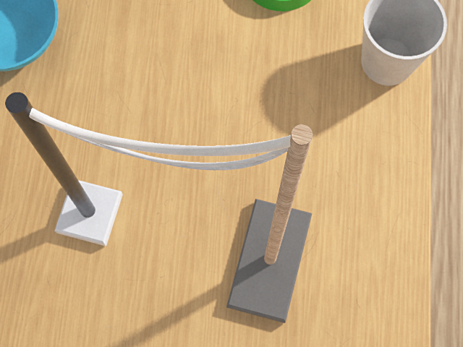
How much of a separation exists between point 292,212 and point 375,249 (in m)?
0.093

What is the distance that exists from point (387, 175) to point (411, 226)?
0.196 feet

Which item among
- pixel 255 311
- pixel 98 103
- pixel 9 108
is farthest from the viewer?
pixel 98 103

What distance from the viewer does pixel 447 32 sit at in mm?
1844

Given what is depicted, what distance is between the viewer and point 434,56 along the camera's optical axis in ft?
5.994

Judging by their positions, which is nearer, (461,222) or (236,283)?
(236,283)

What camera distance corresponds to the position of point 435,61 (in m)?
1.823

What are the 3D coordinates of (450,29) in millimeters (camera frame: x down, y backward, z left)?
(-331, -1847, -502)

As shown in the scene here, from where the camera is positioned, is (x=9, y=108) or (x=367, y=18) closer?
(x=9, y=108)

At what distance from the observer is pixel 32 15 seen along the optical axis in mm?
897

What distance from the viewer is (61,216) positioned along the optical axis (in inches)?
32.21

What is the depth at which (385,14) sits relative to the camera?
2.781 ft

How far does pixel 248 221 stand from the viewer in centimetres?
83.3

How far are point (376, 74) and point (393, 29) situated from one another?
59mm

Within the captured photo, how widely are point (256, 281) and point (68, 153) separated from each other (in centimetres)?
24.2

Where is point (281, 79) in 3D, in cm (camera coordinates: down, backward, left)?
(-10.2, -88.0, -5.4)

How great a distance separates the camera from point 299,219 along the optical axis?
0.818 m
